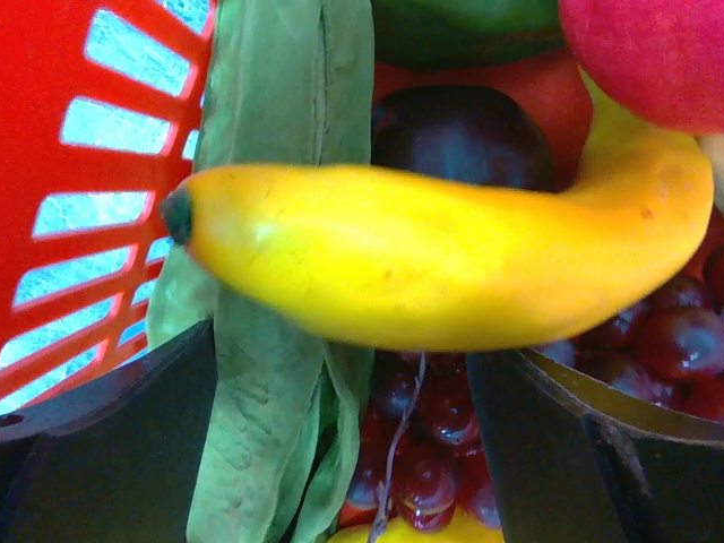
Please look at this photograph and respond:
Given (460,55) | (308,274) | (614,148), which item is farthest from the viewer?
(460,55)

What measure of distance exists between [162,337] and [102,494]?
75mm

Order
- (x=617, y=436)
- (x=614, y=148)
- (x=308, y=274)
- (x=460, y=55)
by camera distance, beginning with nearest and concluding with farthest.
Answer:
(x=617, y=436)
(x=308, y=274)
(x=614, y=148)
(x=460, y=55)

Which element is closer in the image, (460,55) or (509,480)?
(509,480)

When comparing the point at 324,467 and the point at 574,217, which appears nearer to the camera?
the point at 574,217

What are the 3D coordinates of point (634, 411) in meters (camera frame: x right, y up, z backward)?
(0.044, -0.023, -0.080)

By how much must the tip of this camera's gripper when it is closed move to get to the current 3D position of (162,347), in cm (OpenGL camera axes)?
(-4.1, -0.1, 3.5)

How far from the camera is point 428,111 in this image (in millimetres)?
141

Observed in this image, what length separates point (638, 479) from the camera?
62 millimetres

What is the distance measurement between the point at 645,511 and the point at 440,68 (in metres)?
0.14

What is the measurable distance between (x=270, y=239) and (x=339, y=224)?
0.01 m

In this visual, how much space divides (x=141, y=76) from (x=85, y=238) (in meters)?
0.04

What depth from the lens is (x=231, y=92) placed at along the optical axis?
0.387 ft

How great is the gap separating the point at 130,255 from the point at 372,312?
70 millimetres

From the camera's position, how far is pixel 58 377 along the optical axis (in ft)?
0.38

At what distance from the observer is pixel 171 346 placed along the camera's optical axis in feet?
0.38

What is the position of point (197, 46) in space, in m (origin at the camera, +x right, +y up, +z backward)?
(-0.038, 0.052, -0.112)

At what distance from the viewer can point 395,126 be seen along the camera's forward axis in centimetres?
14.1

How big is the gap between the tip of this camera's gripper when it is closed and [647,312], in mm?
97

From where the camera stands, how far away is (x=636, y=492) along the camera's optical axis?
6.2 centimetres

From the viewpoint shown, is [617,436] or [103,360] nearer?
[617,436]

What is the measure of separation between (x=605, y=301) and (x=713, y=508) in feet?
0.18

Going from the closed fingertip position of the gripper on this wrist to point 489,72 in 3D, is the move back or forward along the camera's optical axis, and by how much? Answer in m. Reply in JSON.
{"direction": "forward", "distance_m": 0.022}

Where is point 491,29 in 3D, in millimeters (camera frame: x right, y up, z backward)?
(36, 67, -137)

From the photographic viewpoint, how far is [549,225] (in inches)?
3.94

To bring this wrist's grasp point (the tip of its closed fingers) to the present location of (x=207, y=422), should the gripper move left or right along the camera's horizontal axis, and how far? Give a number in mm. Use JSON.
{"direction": "left", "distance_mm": 36}

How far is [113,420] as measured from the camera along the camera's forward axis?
79 mm
